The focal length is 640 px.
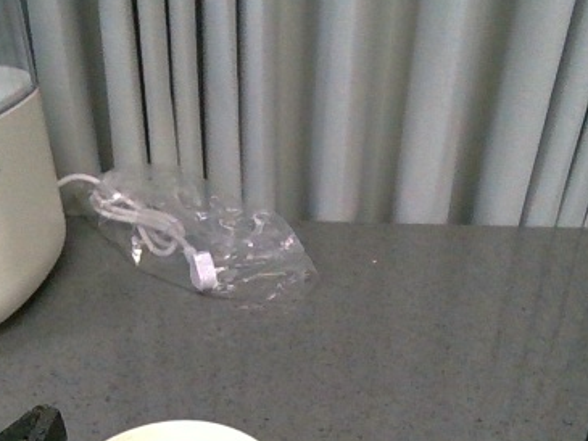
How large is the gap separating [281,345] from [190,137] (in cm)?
26.1

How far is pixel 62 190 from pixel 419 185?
0.37 m

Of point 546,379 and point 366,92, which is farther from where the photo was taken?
point 366,92

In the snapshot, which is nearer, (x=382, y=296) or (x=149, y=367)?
(x=149, y=367)

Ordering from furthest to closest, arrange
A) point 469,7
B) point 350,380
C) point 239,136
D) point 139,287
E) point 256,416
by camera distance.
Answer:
1. point 239,136
2. point 469,7
3. point 139,287
4. point 350,380
5. point 256,416

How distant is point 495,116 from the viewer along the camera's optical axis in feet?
2.20

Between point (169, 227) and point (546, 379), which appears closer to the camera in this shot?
point (546, 379)

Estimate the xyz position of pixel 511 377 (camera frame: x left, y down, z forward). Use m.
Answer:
(-0.155, 0.112, 0.456)

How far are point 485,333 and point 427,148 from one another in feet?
0.75

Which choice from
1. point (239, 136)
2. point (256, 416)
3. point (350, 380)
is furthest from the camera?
point (239, 136)

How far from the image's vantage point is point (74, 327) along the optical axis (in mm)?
494

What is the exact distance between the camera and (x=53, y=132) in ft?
2.11

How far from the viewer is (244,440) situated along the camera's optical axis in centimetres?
32.8

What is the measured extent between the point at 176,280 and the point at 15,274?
14.1cm

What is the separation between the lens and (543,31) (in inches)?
23.79

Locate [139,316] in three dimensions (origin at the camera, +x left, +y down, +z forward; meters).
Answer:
(0.126, 0.078, 0.512)

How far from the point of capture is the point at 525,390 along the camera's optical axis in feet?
1.46

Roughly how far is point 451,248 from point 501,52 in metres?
0.20

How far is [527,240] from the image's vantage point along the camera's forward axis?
0.66 meters

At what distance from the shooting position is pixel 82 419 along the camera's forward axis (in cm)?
40.0

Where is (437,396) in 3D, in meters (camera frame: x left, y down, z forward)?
(-0.098, 0.121, 0.433)

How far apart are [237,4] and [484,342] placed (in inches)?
14.23

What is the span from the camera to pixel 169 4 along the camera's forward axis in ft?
1.93
